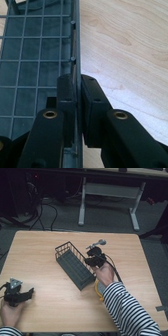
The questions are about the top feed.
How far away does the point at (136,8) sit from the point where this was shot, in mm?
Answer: Seen from the camera, the point at (136,8) lies at a depth of 250 millimeters.
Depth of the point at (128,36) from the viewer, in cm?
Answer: From where the picture was taken, the point at (128,36) is about 23.3 centimeters away.
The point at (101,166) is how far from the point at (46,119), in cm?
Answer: The direct distance between the point at (46,119) and the point at (101,166) works out to 13.3 centimeters.
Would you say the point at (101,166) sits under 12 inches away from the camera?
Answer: Yes
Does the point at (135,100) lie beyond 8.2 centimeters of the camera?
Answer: Yes
